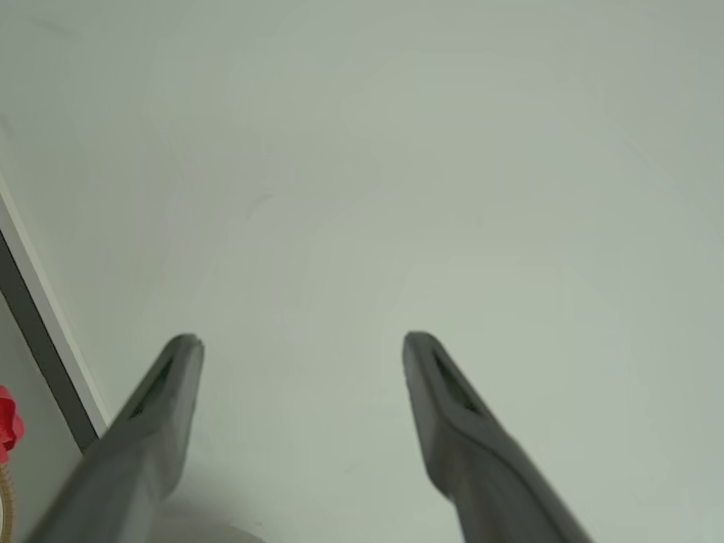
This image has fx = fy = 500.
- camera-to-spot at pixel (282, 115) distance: 21 inches
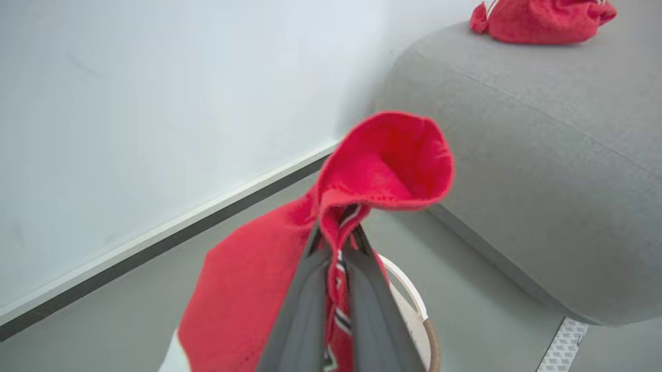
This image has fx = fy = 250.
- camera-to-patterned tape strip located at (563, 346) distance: 17 inches
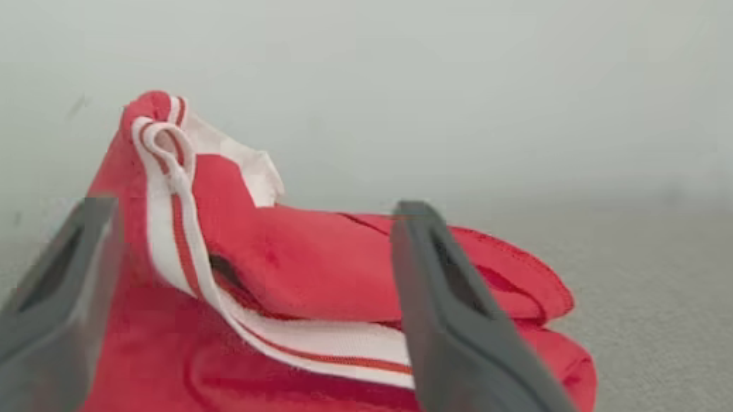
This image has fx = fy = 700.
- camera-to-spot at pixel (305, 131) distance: 21 inches
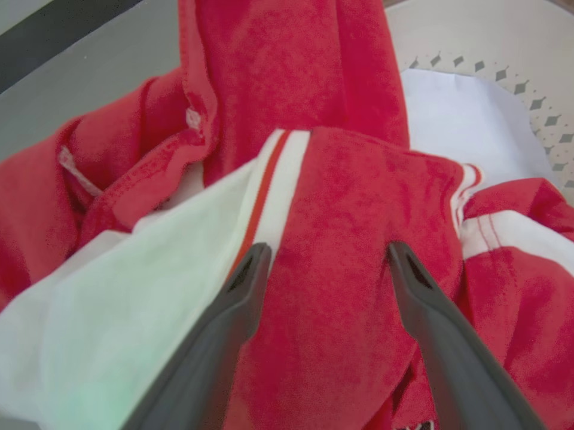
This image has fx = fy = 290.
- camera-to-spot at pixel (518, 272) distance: 4 inches
